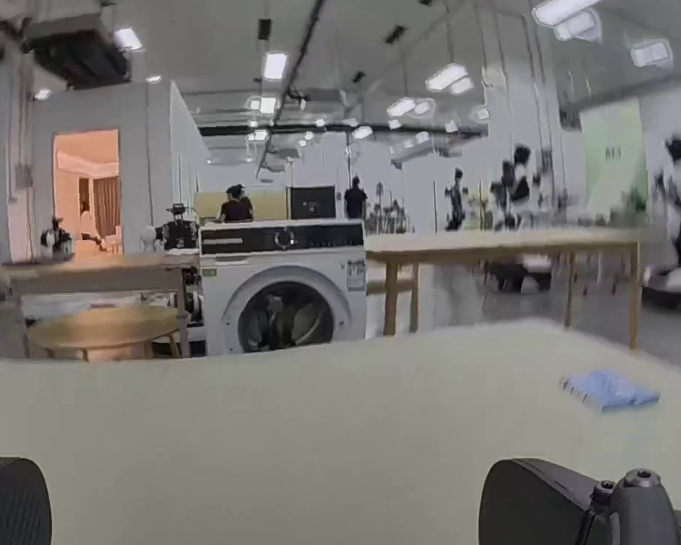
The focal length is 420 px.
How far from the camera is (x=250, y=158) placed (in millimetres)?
7956

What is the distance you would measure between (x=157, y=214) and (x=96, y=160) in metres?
1.452

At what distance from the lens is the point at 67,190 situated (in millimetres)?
5572

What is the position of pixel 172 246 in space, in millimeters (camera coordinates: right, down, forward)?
(-1119, -175, 2634)

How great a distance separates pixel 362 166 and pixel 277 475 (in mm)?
8106

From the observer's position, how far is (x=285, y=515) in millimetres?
381

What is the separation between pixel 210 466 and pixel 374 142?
8316 mm

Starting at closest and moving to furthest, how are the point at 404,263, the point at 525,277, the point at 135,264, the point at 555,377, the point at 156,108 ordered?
the point at 555,377 → the point at 135,264 → the point at 404,263 → the point at 525,277 → the point at 156,108

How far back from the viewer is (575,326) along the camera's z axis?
2.917 metres

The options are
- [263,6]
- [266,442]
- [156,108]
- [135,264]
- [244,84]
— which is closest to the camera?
[266,442]

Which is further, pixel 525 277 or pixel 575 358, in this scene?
pixel 525 277

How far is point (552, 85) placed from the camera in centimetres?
607.0

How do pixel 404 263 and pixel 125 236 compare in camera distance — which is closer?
pixel 404 263

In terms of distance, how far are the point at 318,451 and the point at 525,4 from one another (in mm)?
7864

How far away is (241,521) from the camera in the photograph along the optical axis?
1.209 ft

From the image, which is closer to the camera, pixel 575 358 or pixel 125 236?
pixel 575 358

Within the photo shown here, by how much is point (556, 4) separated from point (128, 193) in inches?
253.50

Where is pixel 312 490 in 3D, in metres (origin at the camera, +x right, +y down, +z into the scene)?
(-0.024, 0.243, 0.427)

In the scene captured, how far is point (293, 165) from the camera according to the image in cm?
804.9

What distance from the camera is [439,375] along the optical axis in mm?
765

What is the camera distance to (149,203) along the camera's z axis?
223.90 inches

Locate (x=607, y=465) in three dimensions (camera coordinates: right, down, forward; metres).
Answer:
(0.340, 0.232, 0.422)

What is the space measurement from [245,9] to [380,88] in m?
3.317
